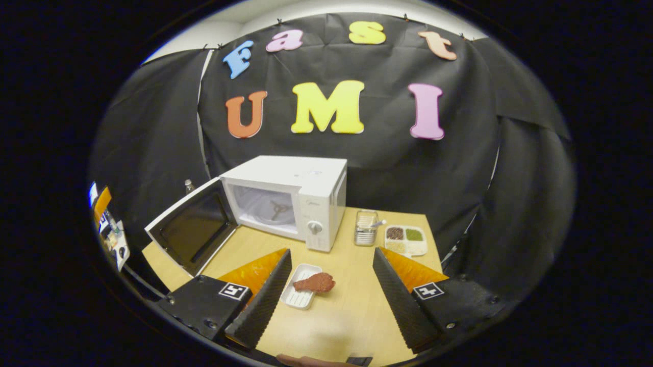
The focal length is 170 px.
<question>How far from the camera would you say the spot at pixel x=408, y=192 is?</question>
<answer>79 cm</answer>
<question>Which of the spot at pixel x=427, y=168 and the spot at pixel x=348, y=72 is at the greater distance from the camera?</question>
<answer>the spot at pixel x=427, y=168</answer>
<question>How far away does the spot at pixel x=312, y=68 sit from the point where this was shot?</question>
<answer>61 cm</answer>
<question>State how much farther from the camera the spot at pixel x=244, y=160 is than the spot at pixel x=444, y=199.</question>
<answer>14 cm</answer>
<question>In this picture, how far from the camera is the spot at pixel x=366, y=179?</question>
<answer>81 cm</answer>
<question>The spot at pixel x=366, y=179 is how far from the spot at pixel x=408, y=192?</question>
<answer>25 cm</answer>
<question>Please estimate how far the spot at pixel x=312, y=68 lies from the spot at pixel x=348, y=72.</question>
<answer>18 cm</answer>
